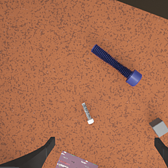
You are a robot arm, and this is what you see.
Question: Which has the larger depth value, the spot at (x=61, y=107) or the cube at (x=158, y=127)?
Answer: The spot at (x=61, y=107)

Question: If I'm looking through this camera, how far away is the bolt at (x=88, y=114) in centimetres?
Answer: 27.6 cm

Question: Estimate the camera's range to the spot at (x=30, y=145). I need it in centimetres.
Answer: 31.0 cm

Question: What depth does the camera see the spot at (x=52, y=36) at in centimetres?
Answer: 29.3 cm

